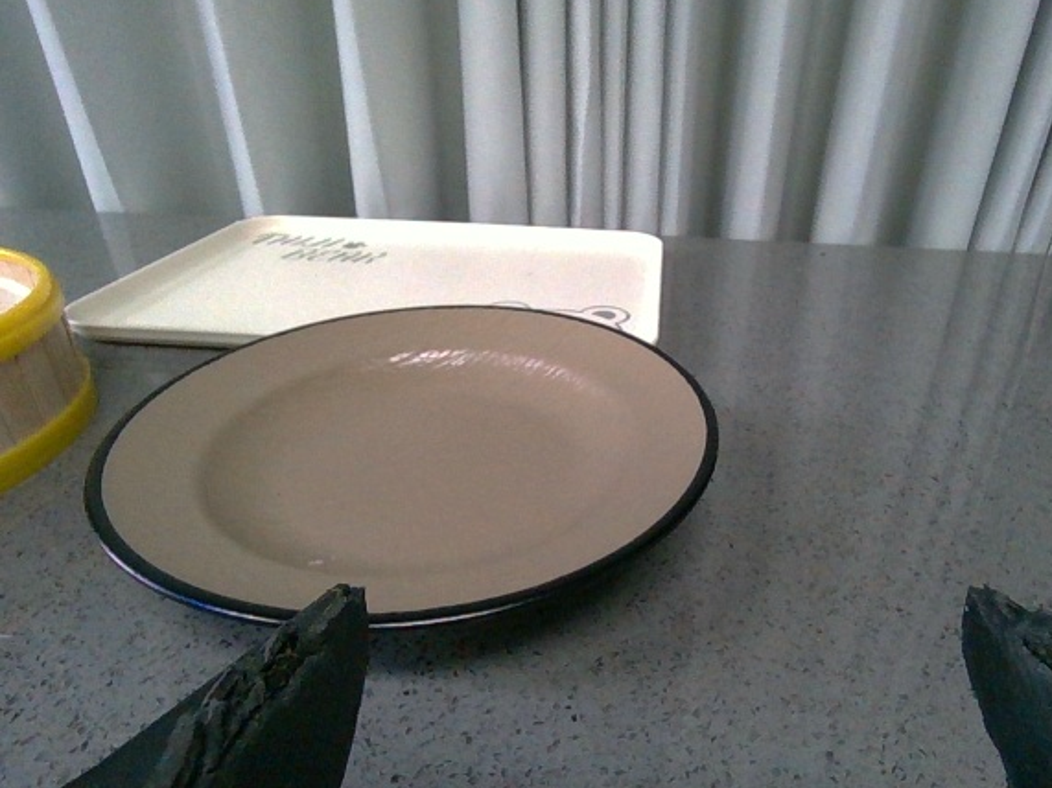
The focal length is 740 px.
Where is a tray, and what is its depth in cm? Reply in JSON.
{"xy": [264, 277], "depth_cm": 57.8}
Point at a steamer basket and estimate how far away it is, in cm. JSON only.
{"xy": [46, 387], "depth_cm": 33.6}
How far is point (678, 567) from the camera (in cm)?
28.1
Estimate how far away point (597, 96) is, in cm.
63.7
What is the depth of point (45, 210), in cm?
77.2
